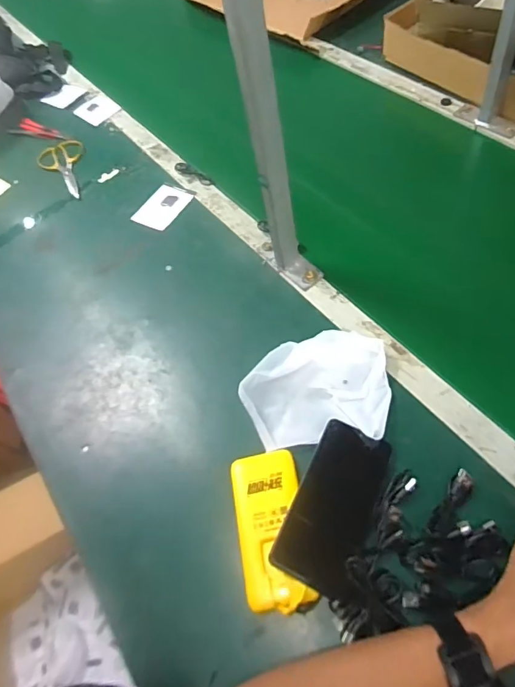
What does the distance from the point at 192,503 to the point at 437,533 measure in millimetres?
250

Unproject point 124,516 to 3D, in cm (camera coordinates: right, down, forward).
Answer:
(-14.2, 18.1, 51.0)

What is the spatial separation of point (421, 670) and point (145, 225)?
0.64m

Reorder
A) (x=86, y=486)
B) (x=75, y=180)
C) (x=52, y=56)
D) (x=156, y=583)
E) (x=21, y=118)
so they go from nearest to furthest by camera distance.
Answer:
1. (x=156, y=583)
2. (x=86, y=486)
3. (x=75, y=180)
4. (x=21, y=118)
5. (x=52, y=56)

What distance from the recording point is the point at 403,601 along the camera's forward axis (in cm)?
43.5

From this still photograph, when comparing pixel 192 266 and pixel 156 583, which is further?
pixel 192 266

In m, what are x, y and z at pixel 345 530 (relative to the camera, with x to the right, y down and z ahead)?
(0.088, 0.183, 0.475)

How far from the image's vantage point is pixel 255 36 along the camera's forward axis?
0.38 meters

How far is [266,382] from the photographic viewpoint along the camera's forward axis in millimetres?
536

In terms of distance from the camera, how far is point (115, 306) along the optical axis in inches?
25.77

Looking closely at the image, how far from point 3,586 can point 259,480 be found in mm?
823

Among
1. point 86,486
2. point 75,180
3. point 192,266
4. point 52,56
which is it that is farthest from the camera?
point 52,56

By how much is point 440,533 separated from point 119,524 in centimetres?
32.5

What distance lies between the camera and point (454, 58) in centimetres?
71.9

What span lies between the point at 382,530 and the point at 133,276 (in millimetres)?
468

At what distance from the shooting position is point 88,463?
1.810 feet

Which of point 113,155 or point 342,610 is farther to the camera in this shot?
point 113,155

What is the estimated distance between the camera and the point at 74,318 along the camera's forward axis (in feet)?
2.17

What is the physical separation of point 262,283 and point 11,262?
0.41m

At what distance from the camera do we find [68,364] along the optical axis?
628 mm

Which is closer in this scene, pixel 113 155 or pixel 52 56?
pixel 113 155

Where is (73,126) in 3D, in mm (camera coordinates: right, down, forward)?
(-367, -434, 868)

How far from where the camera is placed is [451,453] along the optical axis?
19.27 inches
